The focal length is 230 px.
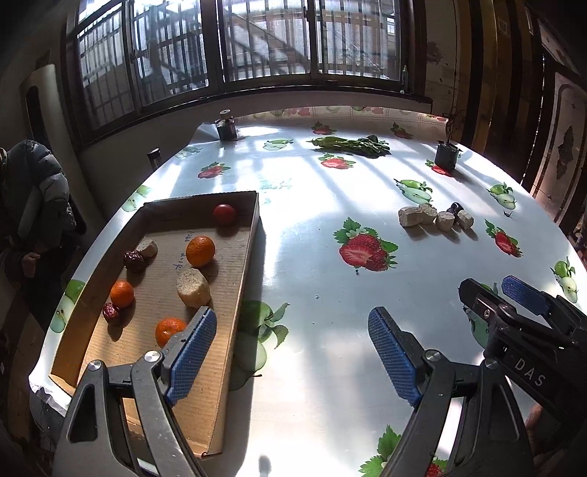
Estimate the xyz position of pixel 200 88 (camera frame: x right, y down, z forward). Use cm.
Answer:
(-60.2, -103.5, 111.5)

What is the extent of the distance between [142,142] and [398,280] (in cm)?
168.2

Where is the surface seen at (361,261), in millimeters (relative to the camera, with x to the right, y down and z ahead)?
(77, 16, 245)

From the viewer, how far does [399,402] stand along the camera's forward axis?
13.4cm

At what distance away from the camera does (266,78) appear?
43.72 inches

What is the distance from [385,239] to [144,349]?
30.2cm

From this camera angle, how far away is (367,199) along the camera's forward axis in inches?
13.21

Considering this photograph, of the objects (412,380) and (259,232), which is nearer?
(412,380)

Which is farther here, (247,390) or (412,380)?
(247,390)

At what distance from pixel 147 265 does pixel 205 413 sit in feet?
0.66

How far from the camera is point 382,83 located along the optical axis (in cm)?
107.4

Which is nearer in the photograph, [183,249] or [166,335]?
[166,335]

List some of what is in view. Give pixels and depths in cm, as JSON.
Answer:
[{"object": "small red fruit", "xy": [224, 214], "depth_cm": 28.6}]

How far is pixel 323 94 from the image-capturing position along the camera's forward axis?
1.07 metres

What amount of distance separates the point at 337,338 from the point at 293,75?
1.46m

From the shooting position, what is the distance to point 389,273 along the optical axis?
0.23 m

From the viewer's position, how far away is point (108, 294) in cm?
21.8

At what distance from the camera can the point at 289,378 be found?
159 millimetres
